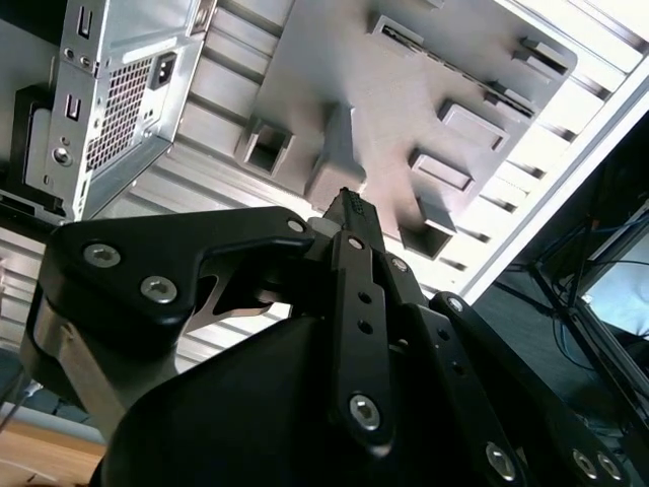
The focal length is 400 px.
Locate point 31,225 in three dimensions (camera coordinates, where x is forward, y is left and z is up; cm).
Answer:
(21.4, 15.7, 0.8)

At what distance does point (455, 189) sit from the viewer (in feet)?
1.18

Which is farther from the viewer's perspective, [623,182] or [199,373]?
[623,182]

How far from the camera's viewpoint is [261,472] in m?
0.06

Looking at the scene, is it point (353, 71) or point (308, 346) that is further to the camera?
point (353, 71)

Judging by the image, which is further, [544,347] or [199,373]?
[544,347]

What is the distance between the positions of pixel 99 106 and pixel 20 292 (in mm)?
392

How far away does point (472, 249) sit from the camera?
0.42 metres

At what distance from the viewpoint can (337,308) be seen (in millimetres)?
89

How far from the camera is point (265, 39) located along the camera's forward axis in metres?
0.32

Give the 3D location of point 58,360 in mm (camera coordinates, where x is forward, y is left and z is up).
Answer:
(85, 56, -26)

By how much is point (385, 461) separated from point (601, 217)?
4.618ft

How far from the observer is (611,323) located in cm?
138.2

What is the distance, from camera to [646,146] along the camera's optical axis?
1.14 metres

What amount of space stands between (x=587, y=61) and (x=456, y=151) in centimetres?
11.9

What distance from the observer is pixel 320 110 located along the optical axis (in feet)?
1.11

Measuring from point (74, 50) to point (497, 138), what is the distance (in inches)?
11.97

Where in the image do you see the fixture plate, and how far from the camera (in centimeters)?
(334, 61), 31.9 centimeters
